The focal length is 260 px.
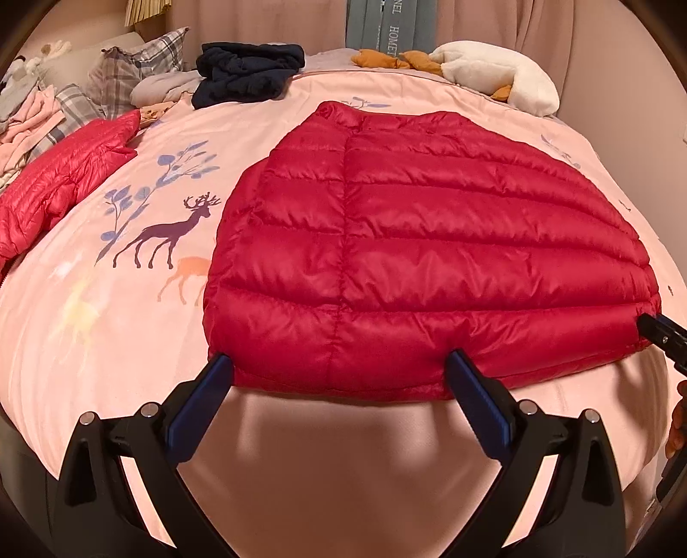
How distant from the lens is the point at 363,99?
1.797ft

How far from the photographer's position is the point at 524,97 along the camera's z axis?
0.528 metres

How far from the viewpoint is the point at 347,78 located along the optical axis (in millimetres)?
546

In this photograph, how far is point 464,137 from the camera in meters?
0.155

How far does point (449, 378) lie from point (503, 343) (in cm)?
3.1

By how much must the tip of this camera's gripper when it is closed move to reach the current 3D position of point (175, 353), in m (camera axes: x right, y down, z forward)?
(-0.101, 0.011, 0.005)

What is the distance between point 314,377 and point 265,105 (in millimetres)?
614

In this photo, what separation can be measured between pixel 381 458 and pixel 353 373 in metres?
0.050

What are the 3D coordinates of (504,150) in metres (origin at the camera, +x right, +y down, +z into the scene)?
(0.118, -0.093, 0.148)

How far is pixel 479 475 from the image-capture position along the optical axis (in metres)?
0.095

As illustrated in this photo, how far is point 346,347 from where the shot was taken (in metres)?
0.103

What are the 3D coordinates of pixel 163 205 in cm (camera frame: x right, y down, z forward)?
(-19.9, -8.3, 24.2)

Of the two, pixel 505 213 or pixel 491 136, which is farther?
pixel 491 136

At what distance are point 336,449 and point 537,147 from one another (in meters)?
0.726

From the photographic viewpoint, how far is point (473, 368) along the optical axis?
8.9cm

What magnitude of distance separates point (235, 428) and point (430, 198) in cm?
15.6

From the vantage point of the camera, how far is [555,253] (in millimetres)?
112

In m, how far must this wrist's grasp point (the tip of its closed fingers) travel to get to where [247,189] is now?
0.121

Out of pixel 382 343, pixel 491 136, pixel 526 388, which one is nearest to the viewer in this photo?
pixel 382 343

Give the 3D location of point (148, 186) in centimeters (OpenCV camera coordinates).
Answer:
(-26.1, -12.6, 27.6)

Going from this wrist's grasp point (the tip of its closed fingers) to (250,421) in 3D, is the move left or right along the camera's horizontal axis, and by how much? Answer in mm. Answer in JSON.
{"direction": "left", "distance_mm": 45}

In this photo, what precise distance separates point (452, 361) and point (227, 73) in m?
0.772

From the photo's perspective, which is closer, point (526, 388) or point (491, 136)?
point (526, 388)

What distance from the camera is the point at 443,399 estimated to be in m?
0.124

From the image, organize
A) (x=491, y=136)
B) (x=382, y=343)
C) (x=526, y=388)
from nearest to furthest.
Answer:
(x=382, y=343)
(x=526, y=388)
(x=491, y=136)

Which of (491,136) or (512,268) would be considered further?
(491,136)

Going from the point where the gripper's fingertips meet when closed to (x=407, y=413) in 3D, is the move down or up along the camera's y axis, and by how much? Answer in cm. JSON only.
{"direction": "down", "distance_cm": 3.4}
